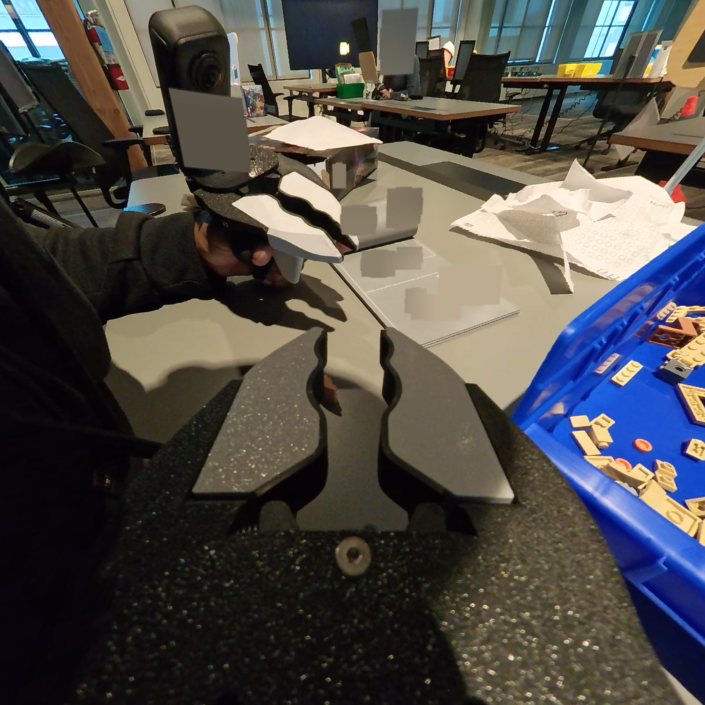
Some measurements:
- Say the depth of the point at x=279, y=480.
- 2.6 inches.
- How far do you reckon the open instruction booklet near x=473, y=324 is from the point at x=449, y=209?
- Straight line: 11.9 inches.
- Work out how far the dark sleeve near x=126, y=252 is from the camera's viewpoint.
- The depth is 10.9 inches.
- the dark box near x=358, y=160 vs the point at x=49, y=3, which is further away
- The point at x=49, y=3, I'd say.
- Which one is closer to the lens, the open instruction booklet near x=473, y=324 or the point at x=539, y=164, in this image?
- Looks like the open instruction booklet near x=473, y=324.
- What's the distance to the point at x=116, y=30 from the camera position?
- I'd say 180.8 inches.
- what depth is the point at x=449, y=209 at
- The depth is 19.1 inches.
